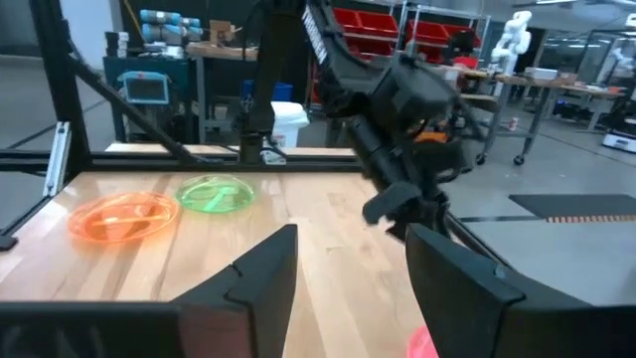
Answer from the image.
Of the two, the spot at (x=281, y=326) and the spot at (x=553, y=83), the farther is the spot at (x=553, y=83).
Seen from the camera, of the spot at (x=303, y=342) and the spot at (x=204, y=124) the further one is the spot at (x=204, y=124).
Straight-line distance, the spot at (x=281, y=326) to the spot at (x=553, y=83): 4.05 m.
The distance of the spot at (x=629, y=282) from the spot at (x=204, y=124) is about 3.09 m.
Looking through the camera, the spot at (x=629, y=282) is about 1.95 m away.
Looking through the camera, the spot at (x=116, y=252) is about 0.45 m away.
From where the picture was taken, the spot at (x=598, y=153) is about 4.53 m away.
